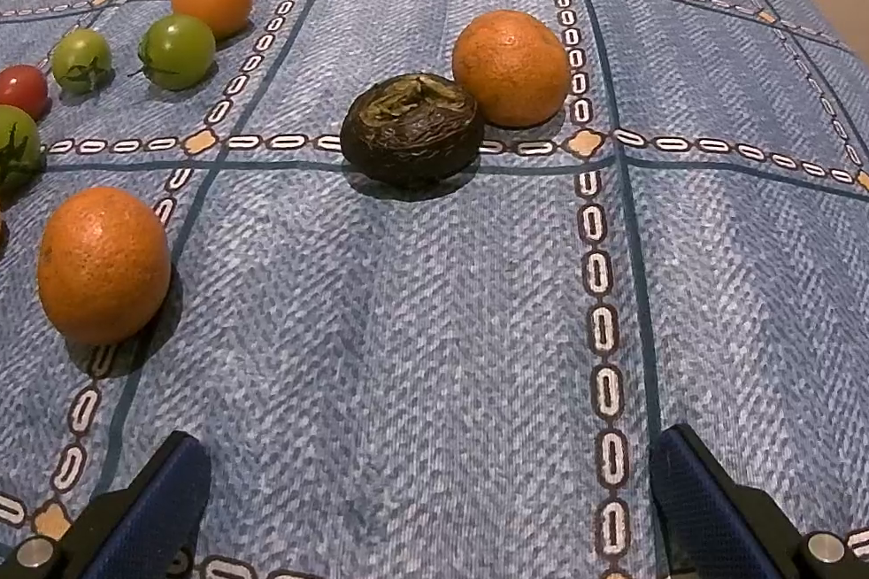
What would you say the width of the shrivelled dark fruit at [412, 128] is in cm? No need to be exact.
4 cm.

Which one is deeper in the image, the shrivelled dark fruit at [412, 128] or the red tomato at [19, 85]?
The red tomato.

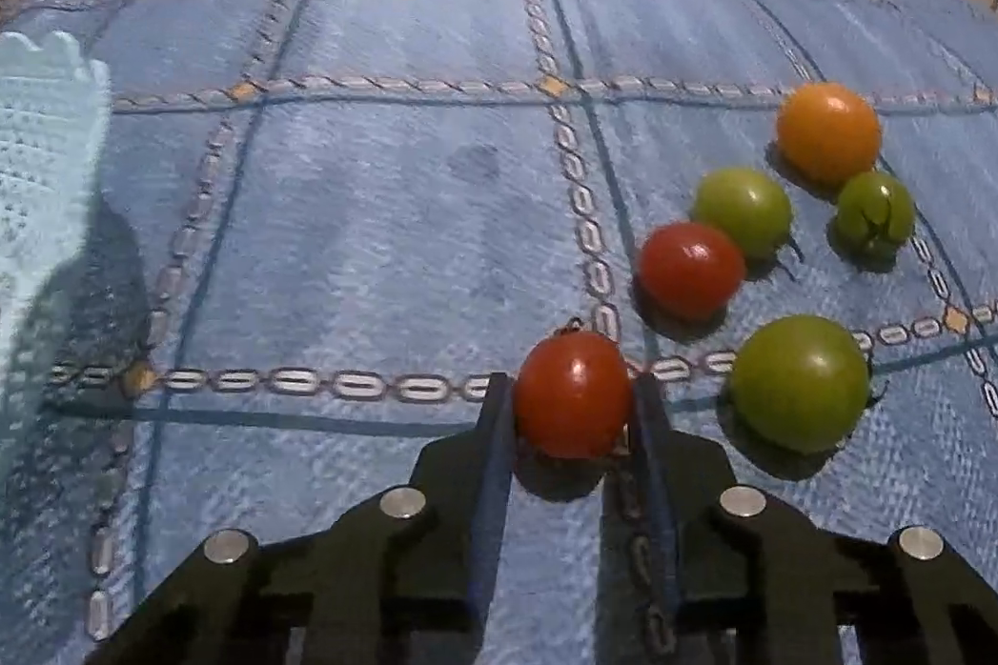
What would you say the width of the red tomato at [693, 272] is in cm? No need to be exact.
3 cm.

